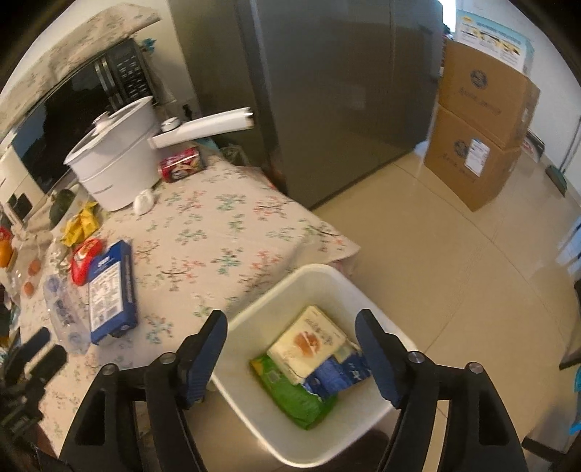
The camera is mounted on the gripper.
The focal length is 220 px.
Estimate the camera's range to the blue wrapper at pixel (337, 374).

34.7cm

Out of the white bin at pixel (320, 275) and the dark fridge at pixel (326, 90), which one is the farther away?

the dark fridge

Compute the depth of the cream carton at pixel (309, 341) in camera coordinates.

38.8cm

